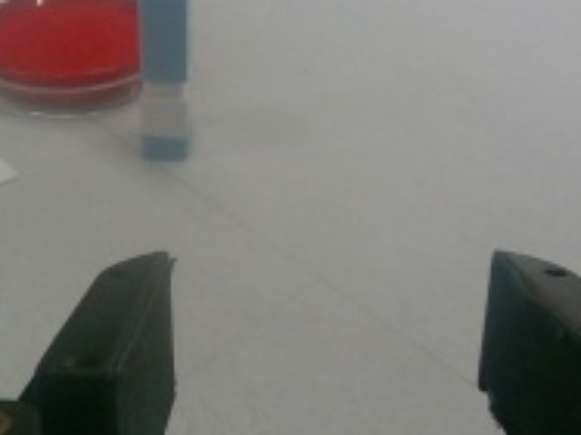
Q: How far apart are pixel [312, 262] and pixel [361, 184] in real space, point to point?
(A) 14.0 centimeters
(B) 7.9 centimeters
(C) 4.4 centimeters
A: C
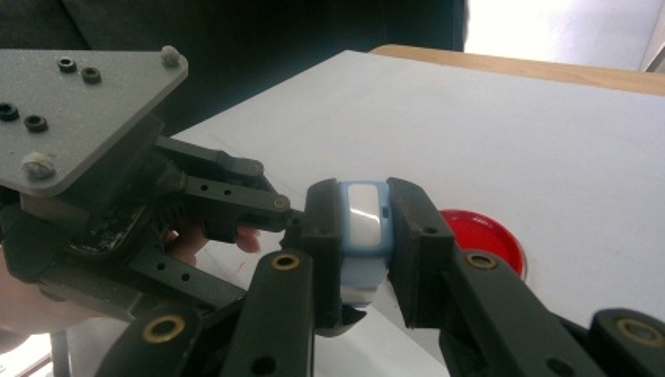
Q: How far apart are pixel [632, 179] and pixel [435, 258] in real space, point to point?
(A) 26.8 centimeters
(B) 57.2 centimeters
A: A
